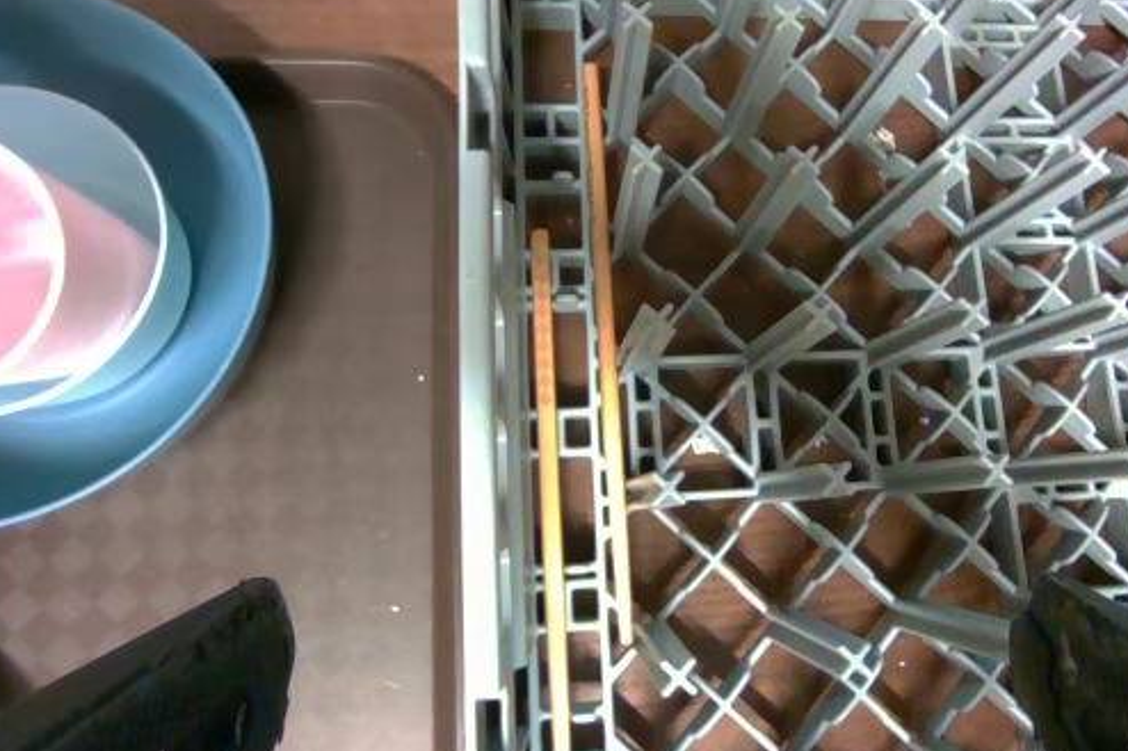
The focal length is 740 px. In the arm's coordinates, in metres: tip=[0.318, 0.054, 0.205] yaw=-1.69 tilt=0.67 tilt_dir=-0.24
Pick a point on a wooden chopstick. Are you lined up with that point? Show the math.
Wooden chopstick: pixel (590, 69)
Spot straight below the gripper: (592, 579)
Error right in the picture: about -0.007 m
Error up in the picture: about 0.212 m
Picture right, in the arm's axes = (cos(yaw), sin(yaw)) = (cos(-1.69), sin(-1.69)) = (-0.119, -0.993)
Picture up, in the arm's axes = (-sin(yaw), cos(yaw)) = (0.993, -0.119)
Move = error right * picture right + error up * picture up = -0.007 * (-0.119, -0.993) + 0.212 * (0.993, -0.119) = (0.211, -0.018) m
Goal = tip + move = (0.318, 0.054) + (0.211, -0.018) = (0.529, 0.036) m
Length of the move = sqrt(0.211^2 + (-0.018)^2) = 0.212 m
Lined up (within 0.02 m)? 0.212 >= 0.02, so no
